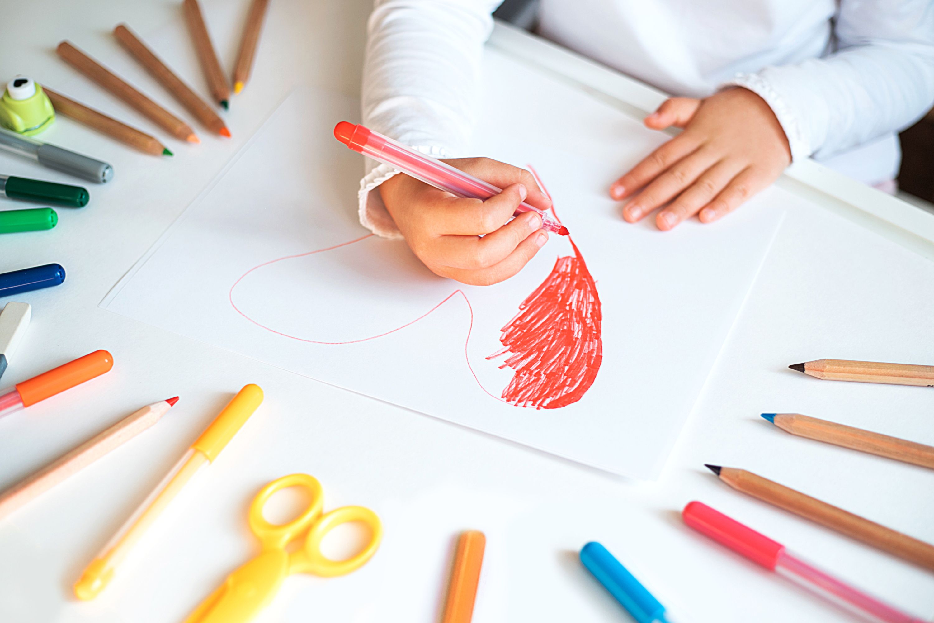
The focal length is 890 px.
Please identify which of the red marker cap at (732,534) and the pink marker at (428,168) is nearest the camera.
The red marker cap

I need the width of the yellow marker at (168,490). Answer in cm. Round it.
Around 1 cm

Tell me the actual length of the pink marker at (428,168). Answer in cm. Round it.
Around 13 cm

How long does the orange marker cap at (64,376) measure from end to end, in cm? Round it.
Around 5 cm

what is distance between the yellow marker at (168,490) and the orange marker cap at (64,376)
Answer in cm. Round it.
Around 9 cm

